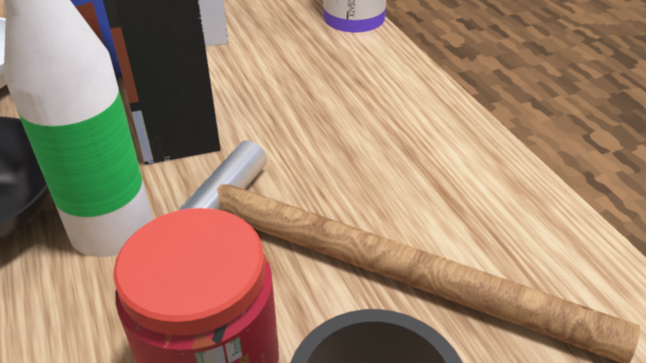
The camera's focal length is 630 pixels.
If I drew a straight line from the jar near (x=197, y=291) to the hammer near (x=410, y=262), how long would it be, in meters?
Somewhere around 0.158 m.
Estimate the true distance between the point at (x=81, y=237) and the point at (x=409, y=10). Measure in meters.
Estimated: 1.869 m.
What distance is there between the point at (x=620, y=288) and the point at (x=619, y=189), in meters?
approx 1.159 m
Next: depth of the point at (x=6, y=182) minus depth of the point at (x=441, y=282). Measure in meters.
By about 0.096 m.
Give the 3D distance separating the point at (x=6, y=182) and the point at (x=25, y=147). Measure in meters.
Estimated: 0.032 m.
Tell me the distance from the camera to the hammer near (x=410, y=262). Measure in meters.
Around 0.406 m.
